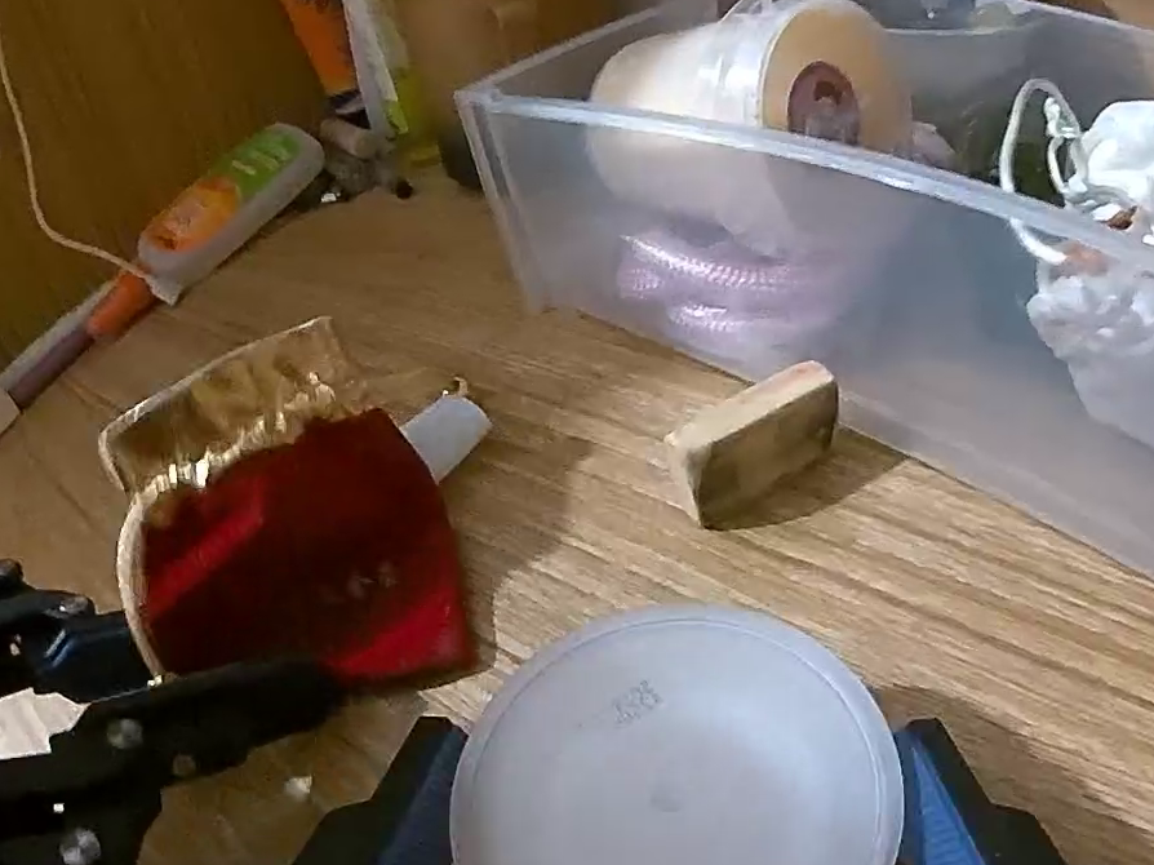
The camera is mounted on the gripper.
(1) If the wooden block located at (x=754, y=439) and the white round lid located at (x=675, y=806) were lined up directly in front of the lens without changing how far each is from it, which would stay fully visible, the wooden block located at (x=754, y=439) or the white round lid?
Solution: the white round lid
(2) Suppose we store range-from-camera for the white round lid and the wooden block located at (x=754, y=439). Which gets the maximum of the two ranges, the wooden block located at (x=754, y=439) or the white round lid?
Solution: the wooden block
